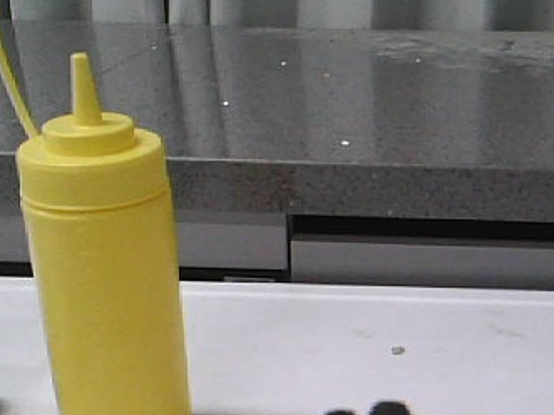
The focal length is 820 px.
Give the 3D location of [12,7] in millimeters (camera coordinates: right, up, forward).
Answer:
(-363, 276, 1214)

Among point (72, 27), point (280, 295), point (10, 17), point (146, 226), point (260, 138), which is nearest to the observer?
point (146, 226)

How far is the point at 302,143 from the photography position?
2.029ft

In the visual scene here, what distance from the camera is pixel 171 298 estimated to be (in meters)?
0.375

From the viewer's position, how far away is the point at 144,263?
1.175ft

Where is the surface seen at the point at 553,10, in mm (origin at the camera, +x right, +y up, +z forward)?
(382, 273, 1125)

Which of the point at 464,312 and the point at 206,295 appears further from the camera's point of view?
the point at 206,295

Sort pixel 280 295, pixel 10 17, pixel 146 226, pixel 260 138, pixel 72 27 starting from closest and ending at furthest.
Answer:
pixel 146 226, pixel 280 295, pixel 260 138, pixel 72 27, pixel 10 17

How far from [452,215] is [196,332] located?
19.1cm

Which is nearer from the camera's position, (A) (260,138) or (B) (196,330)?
(B) (196,330)

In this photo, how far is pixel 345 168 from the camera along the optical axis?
0.566 metres

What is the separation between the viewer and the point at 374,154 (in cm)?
58.7

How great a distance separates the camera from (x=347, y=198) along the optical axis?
1.881 ft

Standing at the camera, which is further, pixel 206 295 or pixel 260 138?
pixel 260 138

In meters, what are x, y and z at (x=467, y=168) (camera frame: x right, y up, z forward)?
(0.130, 0.027, 0.554)

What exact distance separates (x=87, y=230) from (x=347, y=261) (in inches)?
11.65

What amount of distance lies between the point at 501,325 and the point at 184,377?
0.777 feet

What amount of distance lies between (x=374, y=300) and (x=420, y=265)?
0.051 m

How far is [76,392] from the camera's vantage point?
38.4 cm

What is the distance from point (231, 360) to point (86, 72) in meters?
0.219

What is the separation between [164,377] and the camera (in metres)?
0.382

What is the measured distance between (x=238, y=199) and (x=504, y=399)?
0.234 metres

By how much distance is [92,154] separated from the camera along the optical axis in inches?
13.72
